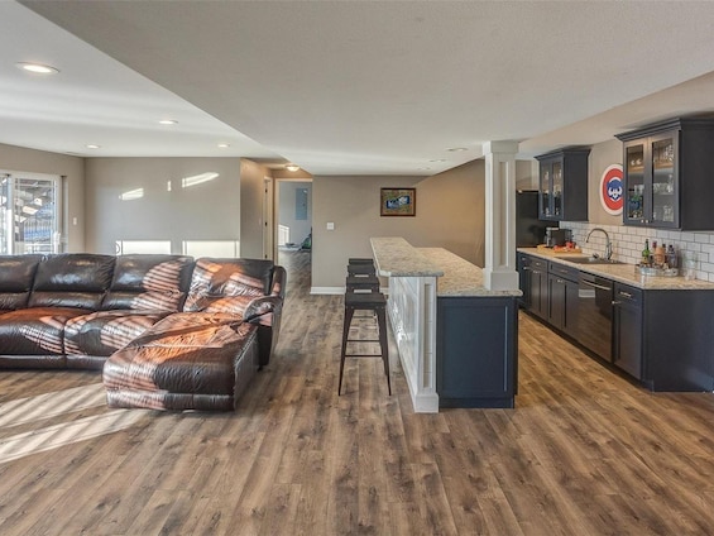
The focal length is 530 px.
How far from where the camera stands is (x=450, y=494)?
2.67 m

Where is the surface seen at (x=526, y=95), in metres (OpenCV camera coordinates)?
(0.81, -0.82, 2.55)

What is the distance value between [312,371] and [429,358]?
4.27ft

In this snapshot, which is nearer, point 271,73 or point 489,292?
point 271,73

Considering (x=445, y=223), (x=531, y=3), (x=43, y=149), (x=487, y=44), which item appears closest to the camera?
(x=531, y=3)

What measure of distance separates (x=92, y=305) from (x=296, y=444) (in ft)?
9.68

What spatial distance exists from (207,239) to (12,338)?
4.14 metres

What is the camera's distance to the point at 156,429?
11.3ft

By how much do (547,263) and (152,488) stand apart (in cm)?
489

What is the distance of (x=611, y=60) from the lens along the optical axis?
6.43 feet

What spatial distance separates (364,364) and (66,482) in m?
2.73

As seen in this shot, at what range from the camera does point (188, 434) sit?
3.36 meters

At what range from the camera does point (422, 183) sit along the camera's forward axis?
345 inches

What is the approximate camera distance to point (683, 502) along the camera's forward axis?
261cm

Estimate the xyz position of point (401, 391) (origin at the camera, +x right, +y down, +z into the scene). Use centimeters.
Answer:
(35, 98, 423)

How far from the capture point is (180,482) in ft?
9.06

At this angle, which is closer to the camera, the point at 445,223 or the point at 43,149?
the point at 43,149

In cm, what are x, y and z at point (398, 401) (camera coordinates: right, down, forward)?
(31, 100, 400)

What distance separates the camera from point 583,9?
148cm

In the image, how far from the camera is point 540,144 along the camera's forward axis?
5936 mm

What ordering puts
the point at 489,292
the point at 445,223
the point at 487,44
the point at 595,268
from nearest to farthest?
the point at 487,44 < the point at 489,292 < the point at 595,268 < the point at 445,223

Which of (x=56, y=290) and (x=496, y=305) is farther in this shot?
(x=56, y=290)

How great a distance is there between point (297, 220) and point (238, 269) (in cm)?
1289
